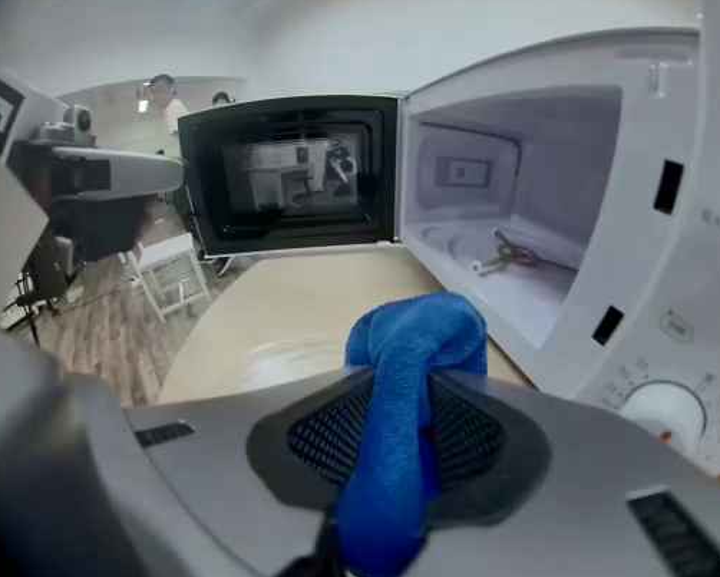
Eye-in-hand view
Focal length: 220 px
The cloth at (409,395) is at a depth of 93 mm.
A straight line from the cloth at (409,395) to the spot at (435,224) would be 329 mm long.
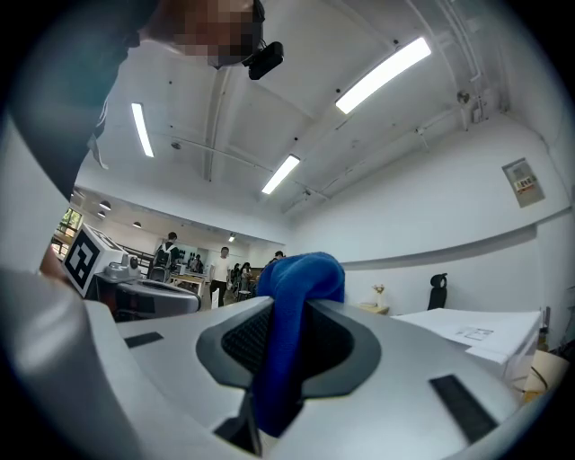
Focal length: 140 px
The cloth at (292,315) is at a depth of 95 mm.
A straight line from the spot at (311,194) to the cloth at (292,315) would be 3225 mm long.
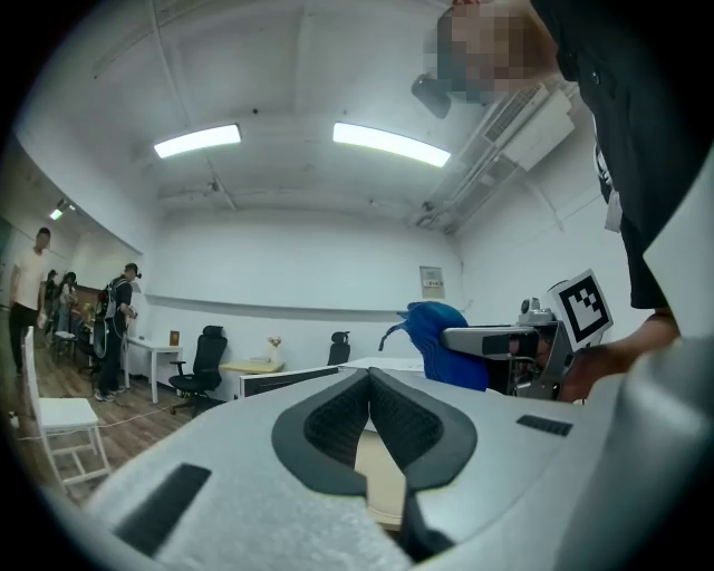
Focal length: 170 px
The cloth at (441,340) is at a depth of 174 mm.
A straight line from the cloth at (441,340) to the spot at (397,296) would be 2390 mm long.
